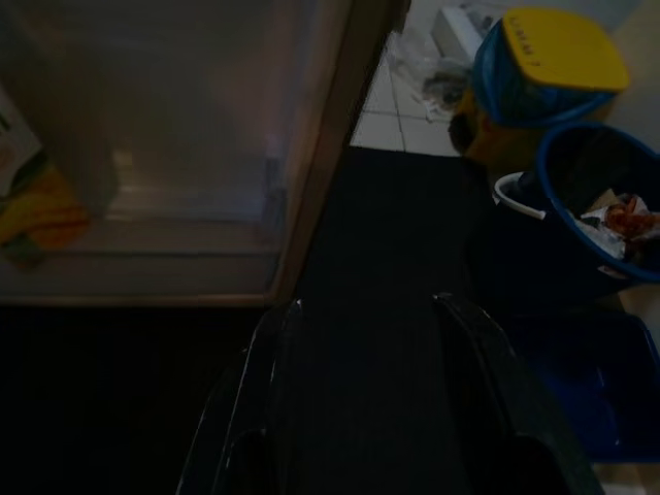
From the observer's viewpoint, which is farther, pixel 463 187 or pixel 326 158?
pixel 463 187

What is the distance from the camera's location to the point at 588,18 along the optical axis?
1024 mm

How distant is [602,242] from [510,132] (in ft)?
1.230

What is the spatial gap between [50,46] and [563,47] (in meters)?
0.997

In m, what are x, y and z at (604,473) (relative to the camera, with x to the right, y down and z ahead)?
(0.534, 0.450, 0.816)

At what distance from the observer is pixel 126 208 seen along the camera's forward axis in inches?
18.03

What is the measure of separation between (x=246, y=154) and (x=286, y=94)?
0.083 meters

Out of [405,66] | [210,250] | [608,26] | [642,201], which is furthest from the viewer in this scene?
[405,66]

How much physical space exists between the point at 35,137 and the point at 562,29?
1.080 metres

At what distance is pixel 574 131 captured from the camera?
31.40 inches

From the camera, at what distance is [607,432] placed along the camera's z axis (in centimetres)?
85.0

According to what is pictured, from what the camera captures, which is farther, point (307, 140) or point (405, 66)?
point (405, 66)

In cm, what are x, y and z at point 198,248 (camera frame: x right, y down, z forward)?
(-15.7, 0.7, 50.0)

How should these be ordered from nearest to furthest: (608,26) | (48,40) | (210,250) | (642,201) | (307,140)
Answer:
(48,40), (307,140), (210,250), (642,201), (608,26)

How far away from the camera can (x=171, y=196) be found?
45.9cm

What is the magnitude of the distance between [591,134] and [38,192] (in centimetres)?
89.1

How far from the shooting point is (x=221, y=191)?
459 millimetres

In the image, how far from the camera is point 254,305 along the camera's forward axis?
2.522 ft

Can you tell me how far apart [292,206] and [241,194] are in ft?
0.197

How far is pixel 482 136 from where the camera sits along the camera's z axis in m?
1.057

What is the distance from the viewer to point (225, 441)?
6.5 centimetres

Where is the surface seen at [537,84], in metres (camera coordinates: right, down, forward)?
(0.434, -0.330, 0.872)
